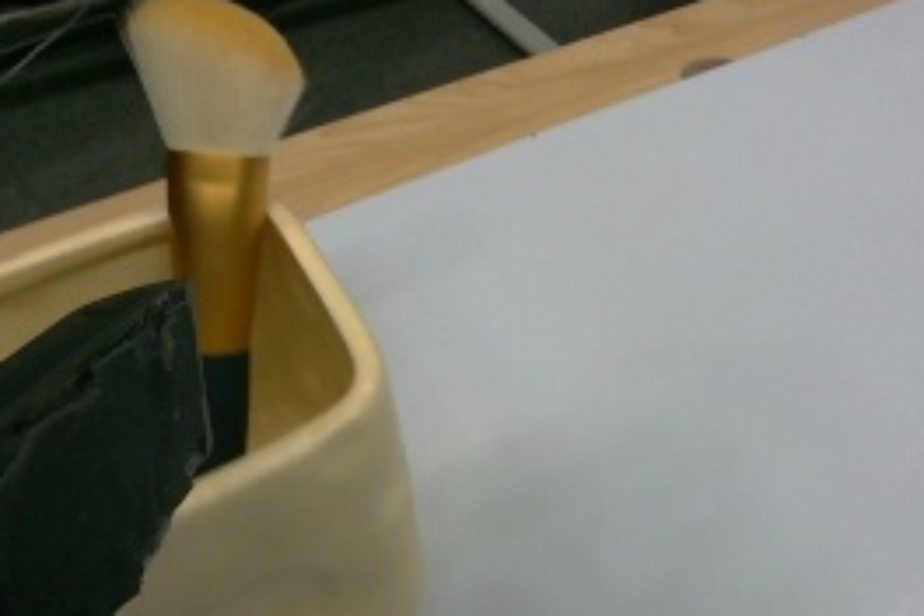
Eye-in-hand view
How long is the gold ferrule in actual size (cm)?
Answer: 4.4 cm
Teleop here, how wide is the gold ferrule so I can set the jaws (cm)?
Answer: 1.8 cm
Between the makeup brush at 215,57 and the cream ceramic cup at 274,596, how far is it (cm)?
Answer: 11.1 cm
